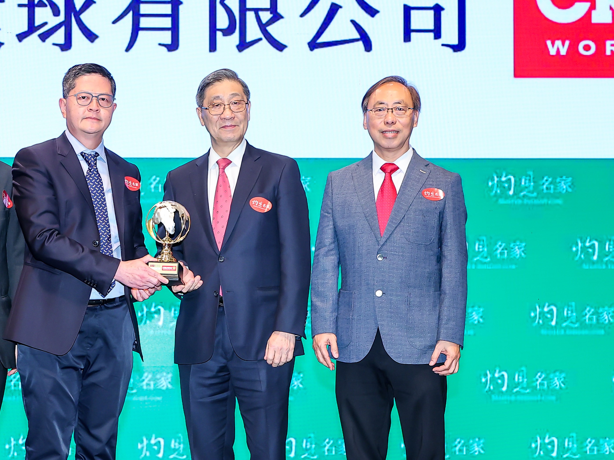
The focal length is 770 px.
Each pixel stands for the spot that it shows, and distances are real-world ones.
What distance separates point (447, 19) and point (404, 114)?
182 cm

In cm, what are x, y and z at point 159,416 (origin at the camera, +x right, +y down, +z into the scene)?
(-81, 103, 416)

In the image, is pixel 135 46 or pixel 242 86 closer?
pixel 242 86

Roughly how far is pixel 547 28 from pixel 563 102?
42 centimetres

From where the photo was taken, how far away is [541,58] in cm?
447

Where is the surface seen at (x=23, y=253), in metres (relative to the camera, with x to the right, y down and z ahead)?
(-1.01, 0.08, 2.68)

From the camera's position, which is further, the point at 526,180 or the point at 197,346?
the point at 526,180

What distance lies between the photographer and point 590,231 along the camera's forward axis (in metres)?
4.46

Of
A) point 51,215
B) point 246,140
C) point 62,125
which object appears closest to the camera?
point 51,215

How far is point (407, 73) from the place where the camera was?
438 centimetres

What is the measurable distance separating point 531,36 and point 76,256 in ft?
10.1

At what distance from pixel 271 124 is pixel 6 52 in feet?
4.95

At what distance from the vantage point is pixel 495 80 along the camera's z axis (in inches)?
175

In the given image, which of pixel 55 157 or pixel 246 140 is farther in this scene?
pixel 246 140

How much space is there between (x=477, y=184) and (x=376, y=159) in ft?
5.43

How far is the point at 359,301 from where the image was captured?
2.75 m

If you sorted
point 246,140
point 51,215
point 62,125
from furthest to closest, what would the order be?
1. point 62,125
2. point 246,140
3. point 51,215

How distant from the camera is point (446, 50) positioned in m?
4.42

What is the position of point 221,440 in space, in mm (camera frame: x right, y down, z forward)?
(-296, 730, 2636)

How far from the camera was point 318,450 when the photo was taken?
4257mm

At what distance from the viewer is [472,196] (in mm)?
4410

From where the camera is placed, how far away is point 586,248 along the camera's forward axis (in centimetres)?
445

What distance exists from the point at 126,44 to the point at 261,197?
6.50 ft
